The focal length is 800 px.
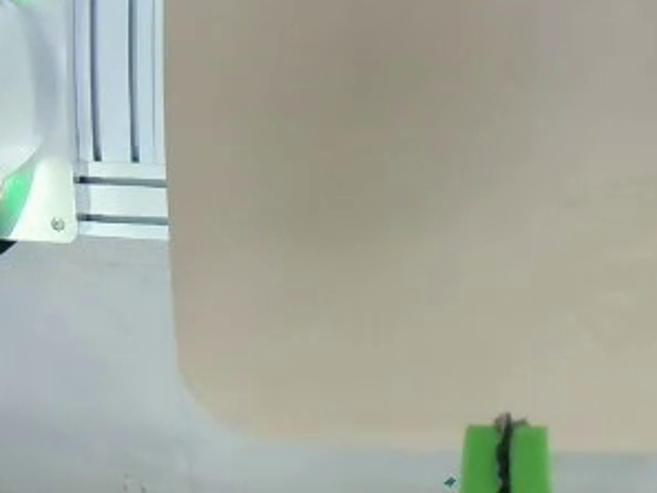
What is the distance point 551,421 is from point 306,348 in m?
0.154

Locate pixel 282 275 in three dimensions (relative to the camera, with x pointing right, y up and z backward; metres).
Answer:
(-0.026, -0.016, -0.432)

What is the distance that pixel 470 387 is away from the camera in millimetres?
449

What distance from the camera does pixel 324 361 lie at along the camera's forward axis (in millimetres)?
450

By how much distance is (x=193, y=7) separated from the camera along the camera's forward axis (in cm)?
38.0

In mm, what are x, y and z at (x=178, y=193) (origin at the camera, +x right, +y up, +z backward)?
(-81, 28, -419)

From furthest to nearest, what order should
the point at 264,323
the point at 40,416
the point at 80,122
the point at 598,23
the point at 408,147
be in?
the point at 40,416 > the point at 80,122 > the point at 264,323 > the point at 408,147 > the point at 598,23

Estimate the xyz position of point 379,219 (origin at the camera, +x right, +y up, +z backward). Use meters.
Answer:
(0.027, 0.014, -0.415)

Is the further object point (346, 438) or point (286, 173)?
point (346, 438)

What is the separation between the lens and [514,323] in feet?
1.414

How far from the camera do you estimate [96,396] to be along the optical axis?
5.187 feet

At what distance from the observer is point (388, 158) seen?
0.401 meters

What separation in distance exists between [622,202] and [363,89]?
14.9cm

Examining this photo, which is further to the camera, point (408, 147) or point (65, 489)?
point (65, 489)

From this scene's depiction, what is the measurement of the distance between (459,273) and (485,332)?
0.040 meters

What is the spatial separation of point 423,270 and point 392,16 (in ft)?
0.448

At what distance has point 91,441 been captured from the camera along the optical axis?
162.9cm

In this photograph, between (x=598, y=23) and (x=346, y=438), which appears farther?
(x=346, y=438)

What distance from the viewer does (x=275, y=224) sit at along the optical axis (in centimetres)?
42.1

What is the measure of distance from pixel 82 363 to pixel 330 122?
4.259 ft

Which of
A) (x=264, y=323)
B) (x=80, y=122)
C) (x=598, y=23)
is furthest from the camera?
(x=80, y=122)

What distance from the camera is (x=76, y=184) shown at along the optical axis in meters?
0.576

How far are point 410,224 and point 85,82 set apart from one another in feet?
0.914
